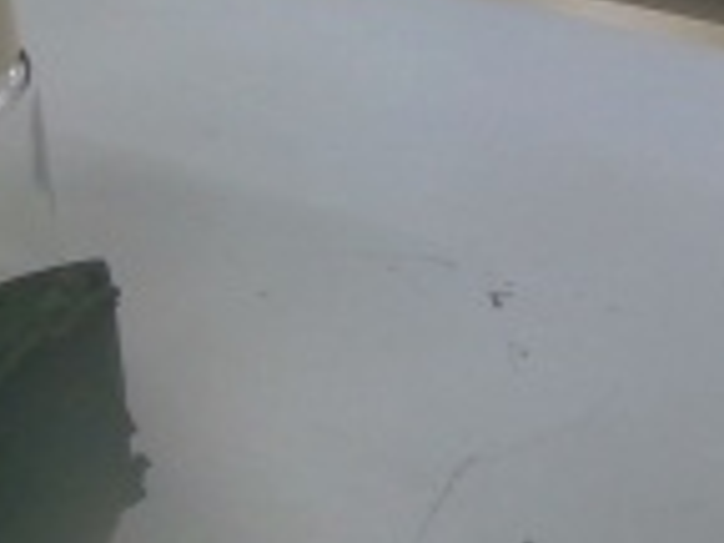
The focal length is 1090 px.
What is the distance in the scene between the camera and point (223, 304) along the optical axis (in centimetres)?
28.3

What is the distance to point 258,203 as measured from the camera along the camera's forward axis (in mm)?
329

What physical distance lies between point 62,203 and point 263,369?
0.10 m

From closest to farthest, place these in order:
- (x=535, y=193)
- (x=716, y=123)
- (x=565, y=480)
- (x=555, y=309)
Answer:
(x=565, y=480) → (x=555, y=309) → (x=535, y=193) → (x=716, y=123)

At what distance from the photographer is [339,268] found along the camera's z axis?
0.30 m

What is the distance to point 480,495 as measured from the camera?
0.22 metres

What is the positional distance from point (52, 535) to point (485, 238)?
9.26 inches

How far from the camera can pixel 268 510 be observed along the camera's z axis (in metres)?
0.22

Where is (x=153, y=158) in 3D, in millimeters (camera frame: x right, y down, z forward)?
(-64, -36, 358)

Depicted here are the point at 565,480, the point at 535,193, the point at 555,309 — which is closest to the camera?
the point at 565,480

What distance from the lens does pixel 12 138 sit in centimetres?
22.9

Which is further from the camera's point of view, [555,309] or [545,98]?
[545,98]

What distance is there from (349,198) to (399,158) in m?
0.03

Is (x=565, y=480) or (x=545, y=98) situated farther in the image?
(x=545, y=98)

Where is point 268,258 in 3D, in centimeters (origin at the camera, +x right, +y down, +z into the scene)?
(-2.4, -0.4, 30.2)

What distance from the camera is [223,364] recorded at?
26.0cm

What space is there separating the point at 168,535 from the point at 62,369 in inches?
5.40

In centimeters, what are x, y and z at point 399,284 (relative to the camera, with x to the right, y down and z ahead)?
(1.1, 0.3, 28.8)

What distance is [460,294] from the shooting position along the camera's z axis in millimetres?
285

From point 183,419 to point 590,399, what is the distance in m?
0.09

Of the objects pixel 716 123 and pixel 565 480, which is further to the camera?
pixel 716 123

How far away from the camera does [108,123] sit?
381 mm

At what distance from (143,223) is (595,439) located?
0.492ft
